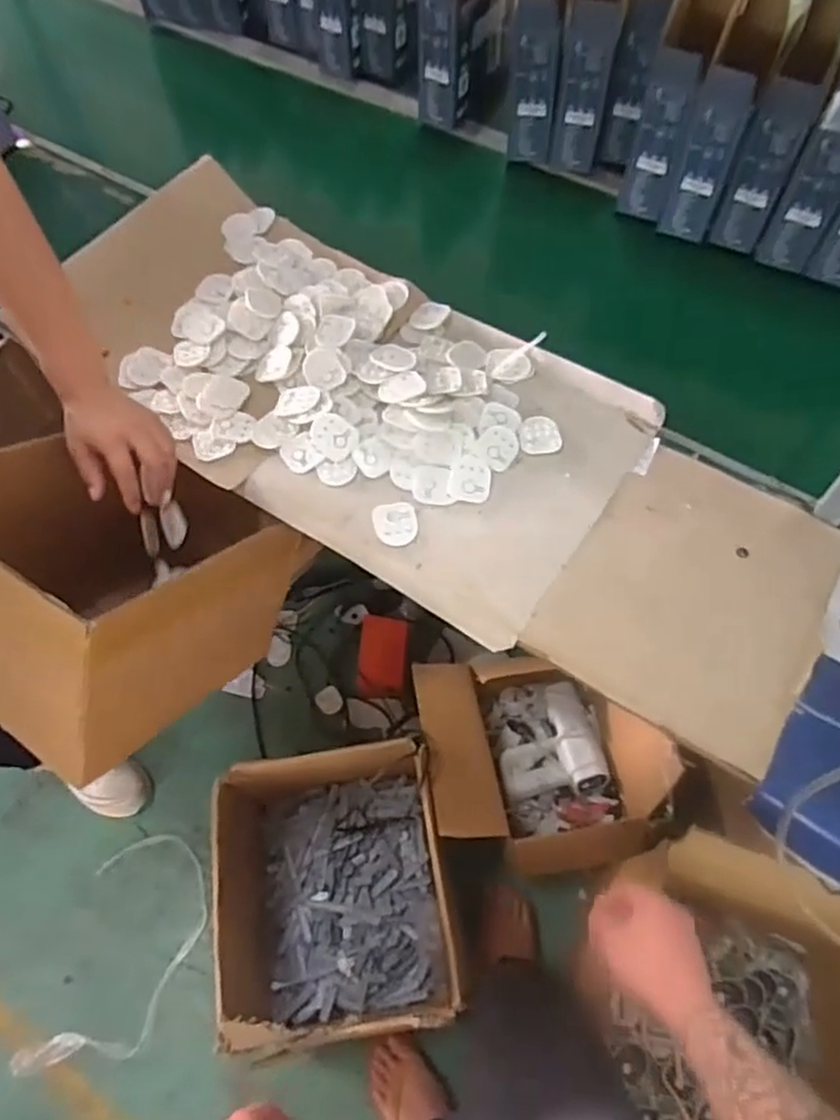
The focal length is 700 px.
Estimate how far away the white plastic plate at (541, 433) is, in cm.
90.3
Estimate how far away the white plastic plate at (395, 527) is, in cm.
84.8
